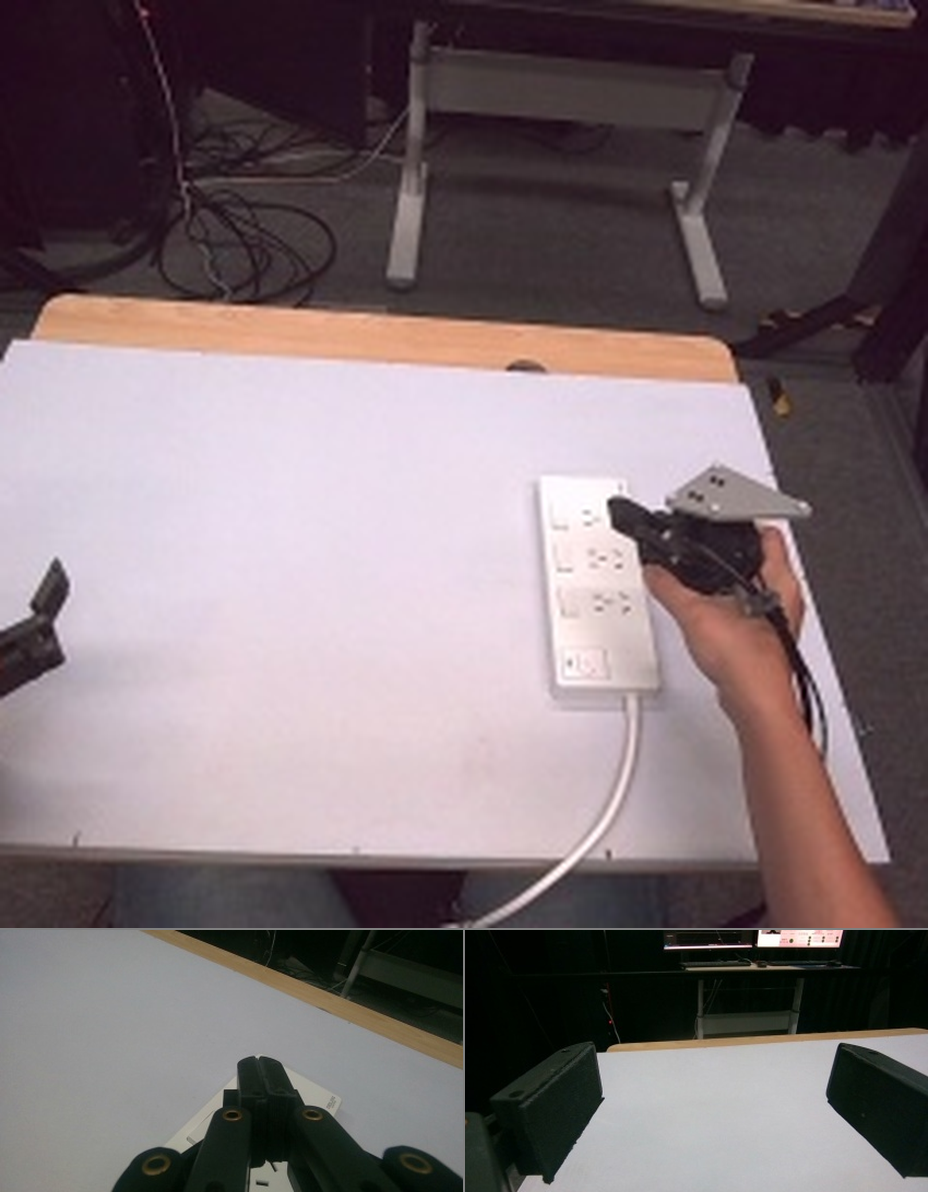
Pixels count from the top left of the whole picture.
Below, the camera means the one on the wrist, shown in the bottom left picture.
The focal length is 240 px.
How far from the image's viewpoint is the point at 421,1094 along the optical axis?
0.253m

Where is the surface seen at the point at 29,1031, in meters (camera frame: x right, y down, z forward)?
(-0.221, -0.033, 0.258)

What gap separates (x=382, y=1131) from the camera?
21.5cm

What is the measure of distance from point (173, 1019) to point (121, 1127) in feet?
0.502

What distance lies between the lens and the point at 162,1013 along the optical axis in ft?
1.003

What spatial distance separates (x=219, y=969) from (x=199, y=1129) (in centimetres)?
31.8

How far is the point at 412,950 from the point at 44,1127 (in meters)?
2.025

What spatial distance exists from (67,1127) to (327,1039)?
289 mm

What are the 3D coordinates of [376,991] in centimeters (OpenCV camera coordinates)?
(110.0, -52.5, 178.8)

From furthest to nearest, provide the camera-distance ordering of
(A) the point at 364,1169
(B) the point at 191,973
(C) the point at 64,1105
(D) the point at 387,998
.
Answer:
1. (D) the point at 387,998
2. (B) the point at 191,973
3. (C) the point at 64,1105
4. (A) the point at 364,1169

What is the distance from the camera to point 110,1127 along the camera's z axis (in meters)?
0.189

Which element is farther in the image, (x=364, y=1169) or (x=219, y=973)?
(x=219, y=973)

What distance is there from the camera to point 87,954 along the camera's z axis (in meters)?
0.404

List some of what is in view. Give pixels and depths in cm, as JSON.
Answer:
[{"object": "power strip", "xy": [319, 1094], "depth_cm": 20.5}]

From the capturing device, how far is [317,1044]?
0.295 m

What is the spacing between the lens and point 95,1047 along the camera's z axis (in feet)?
0.823

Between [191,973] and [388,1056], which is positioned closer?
[388,1056]

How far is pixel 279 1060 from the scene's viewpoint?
0.874 feet
